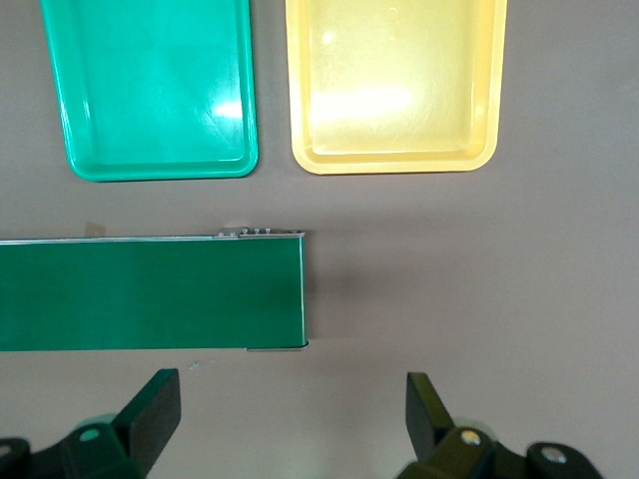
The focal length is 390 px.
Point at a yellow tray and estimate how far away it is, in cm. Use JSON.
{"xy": [395, 79], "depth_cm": 50.4}
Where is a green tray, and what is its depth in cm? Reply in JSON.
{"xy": [154, 75], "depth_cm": 50.6}
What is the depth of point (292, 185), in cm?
53.7
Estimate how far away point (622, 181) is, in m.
0.533
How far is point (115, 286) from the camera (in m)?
0.497
